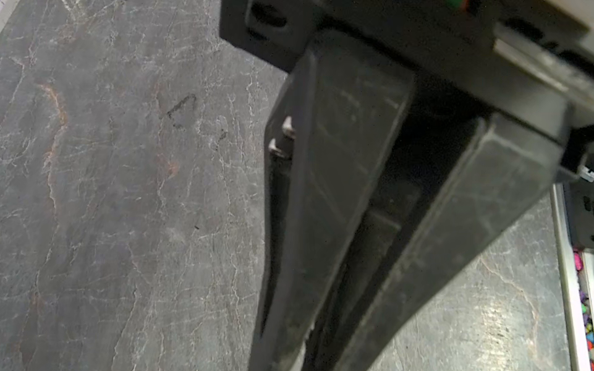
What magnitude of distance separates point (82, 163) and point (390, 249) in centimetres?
47.3

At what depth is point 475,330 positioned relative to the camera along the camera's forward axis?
37.2cm

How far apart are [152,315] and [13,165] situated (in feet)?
0.825

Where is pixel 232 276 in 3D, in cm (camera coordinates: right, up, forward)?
(-6.3, -8.4, 40.4)

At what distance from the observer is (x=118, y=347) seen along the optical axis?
0.377m

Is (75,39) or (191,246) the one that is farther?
(75,39)

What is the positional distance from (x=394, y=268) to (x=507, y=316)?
0.354 m

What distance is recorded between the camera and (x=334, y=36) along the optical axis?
7.6 cm

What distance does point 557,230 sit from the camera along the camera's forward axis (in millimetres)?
419

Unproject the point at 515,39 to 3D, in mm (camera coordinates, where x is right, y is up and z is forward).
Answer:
(41, 26, 81)

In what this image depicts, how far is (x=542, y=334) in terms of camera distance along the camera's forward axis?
1.208 feet

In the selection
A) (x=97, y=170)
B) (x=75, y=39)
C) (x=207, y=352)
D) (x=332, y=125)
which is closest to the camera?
(x=332, y=125)

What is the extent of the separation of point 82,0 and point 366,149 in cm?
67.1

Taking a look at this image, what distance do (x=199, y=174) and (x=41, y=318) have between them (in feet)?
0.668

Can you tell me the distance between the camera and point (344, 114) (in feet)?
0.252

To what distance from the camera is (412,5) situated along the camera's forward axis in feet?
0.246

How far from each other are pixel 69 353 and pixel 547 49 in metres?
0.428

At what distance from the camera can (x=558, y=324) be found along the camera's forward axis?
0.372m

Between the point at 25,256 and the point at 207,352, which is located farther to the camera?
the point at 25,256

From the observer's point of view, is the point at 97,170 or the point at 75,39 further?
the point at 75,39

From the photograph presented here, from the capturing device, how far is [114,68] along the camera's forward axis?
0.544 m

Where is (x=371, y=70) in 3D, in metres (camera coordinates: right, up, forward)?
(0.013, 0.019, 0.076)

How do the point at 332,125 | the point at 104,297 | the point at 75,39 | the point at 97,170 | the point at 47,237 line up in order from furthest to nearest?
1. the point at 75,39
2. the point at 97,170
3. the point at 47,237
4. the point at 104,297
5. the point at 332,125
